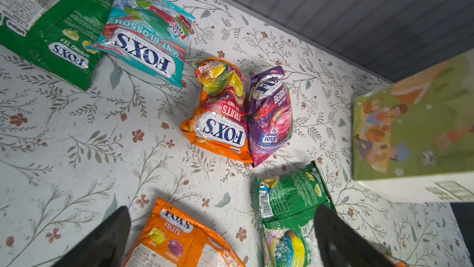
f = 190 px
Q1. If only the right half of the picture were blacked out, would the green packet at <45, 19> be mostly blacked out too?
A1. no

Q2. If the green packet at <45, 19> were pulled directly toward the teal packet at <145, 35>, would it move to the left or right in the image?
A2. right

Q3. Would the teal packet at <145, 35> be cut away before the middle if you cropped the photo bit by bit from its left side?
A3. yes

